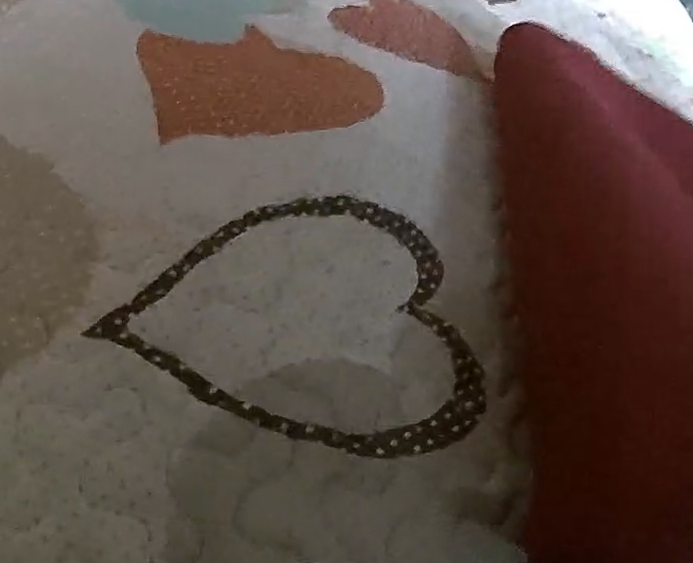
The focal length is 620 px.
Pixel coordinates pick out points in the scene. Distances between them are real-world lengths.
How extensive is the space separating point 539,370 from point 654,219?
0.074 meters

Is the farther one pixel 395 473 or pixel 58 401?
pixel 395 473

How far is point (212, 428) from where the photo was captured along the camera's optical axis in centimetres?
16.3

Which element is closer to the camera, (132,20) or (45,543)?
(45,543)

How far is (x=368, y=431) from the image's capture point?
0.181 metres

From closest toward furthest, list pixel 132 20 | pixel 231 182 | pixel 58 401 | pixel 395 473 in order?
pixel 58 401
pixel 395 473
pixel 231 182
pixel 132 20

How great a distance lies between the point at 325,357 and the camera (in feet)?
0.625

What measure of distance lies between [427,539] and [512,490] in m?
0.038

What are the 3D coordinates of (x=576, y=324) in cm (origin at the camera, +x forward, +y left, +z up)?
(20.2, -7.9, -1.3)

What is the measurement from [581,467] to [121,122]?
203 mm

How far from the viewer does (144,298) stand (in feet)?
0.583

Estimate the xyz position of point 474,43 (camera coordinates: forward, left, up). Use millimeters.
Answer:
(377, -78, 160)

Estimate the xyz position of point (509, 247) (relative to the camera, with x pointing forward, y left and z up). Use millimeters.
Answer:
(252, -68, 16)

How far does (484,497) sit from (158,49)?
0.743 ft

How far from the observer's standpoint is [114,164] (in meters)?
0.203

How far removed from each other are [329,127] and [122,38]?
104 mm

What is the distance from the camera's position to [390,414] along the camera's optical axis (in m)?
0.188

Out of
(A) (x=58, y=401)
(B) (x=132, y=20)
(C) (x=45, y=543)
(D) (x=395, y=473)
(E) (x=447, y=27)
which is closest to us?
(C) (x=45, y=543)

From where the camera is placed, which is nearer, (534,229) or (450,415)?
(450,415)

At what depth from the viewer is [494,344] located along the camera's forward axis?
0.732ft

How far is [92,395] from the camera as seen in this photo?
15.5 centimetres

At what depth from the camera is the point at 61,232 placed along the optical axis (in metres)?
0.180

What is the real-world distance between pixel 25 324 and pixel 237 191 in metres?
0.089
